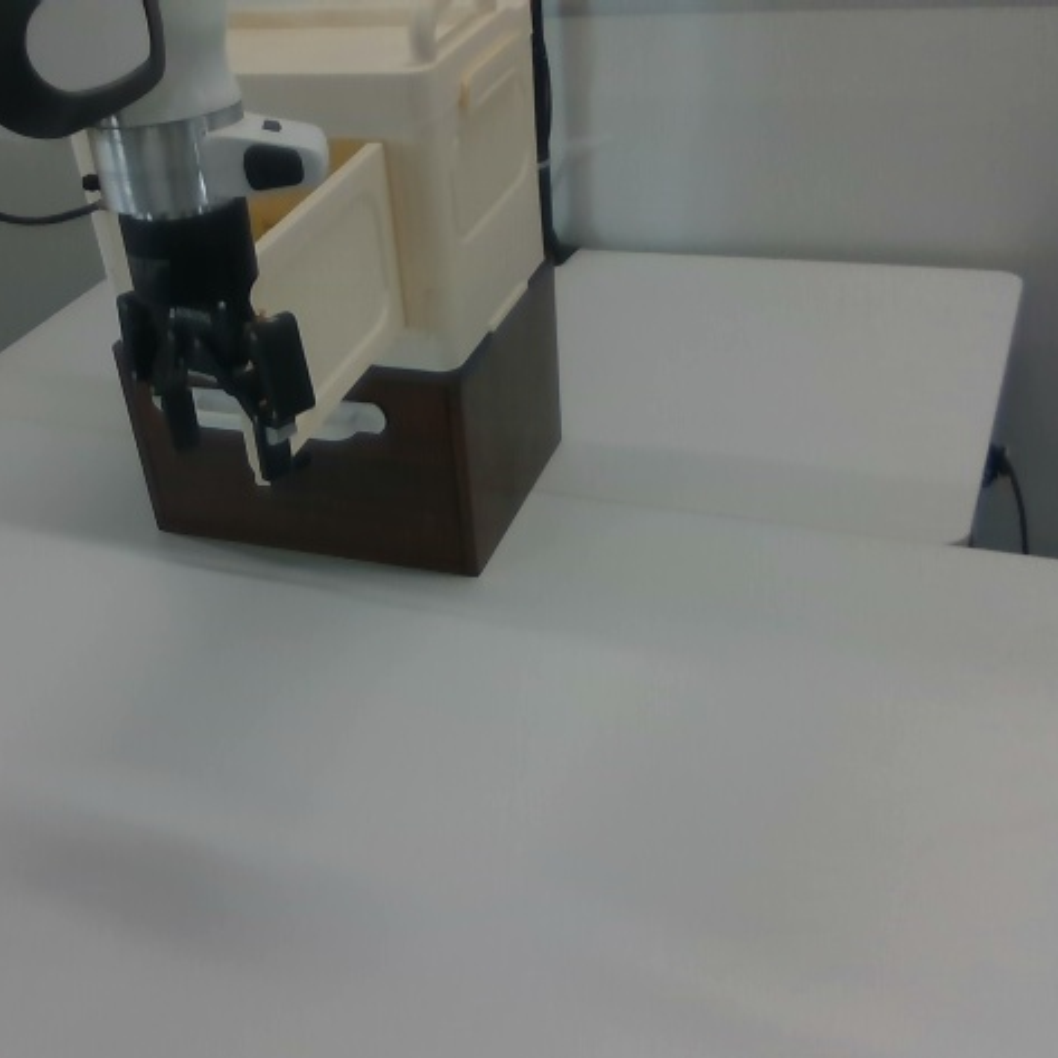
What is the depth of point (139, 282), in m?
0.787
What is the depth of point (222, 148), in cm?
73.8
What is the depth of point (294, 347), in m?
0.783
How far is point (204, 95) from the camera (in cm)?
73.1
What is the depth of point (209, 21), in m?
0.721
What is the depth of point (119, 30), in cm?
66.8
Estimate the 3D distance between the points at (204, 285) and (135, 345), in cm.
10.9
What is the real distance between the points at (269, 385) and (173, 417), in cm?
11.9
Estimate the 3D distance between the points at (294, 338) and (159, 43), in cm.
17.5
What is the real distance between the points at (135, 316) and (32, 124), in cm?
20.1
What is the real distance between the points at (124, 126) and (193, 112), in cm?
3.9
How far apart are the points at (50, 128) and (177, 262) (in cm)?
11.8
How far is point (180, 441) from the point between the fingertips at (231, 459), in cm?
4.4
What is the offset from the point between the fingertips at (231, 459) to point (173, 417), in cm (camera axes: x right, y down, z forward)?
-3.9, -2.8, 1.4
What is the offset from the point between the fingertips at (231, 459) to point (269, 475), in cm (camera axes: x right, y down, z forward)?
2.7, 1.2, -4.2
